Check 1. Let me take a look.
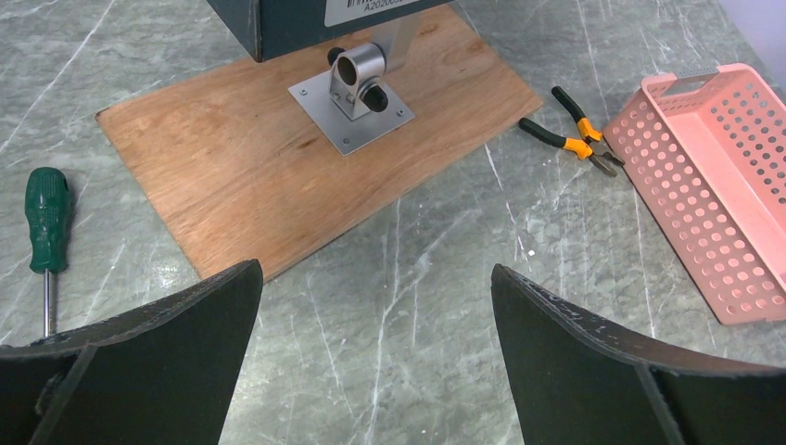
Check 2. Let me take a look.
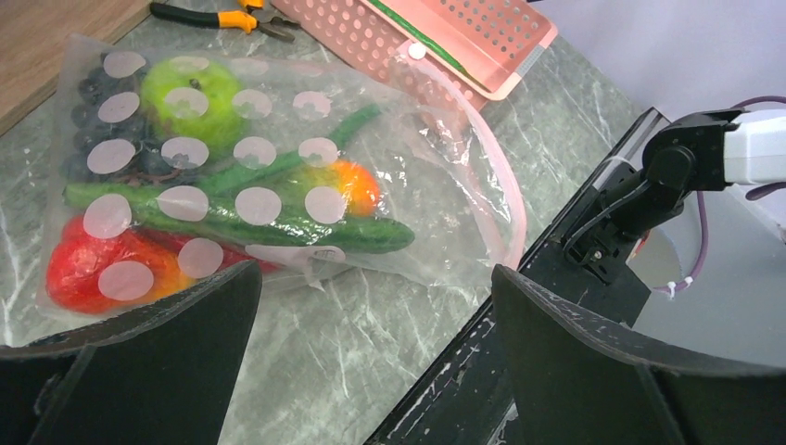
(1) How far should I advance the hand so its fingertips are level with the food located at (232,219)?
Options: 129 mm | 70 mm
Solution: 70 mm
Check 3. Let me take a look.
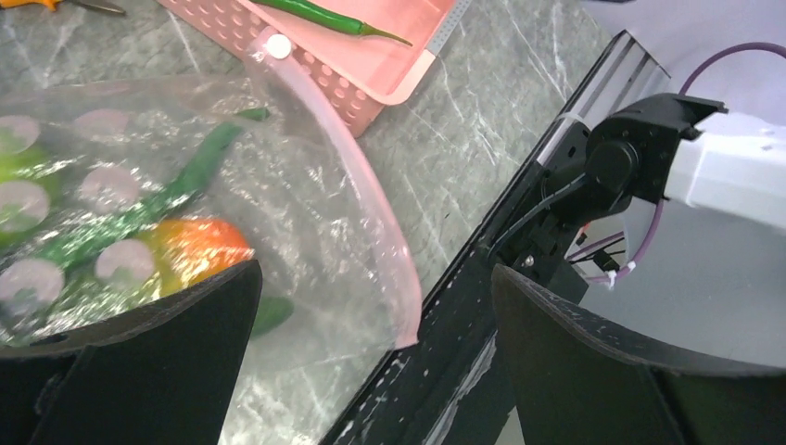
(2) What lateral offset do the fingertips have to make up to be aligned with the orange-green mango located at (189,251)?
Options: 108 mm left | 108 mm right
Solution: 108 mm left
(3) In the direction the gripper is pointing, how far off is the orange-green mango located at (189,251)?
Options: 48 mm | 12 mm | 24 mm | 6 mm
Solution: 48 mm
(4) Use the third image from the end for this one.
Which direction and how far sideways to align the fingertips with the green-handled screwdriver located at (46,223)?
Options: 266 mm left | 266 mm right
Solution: 266 mm left
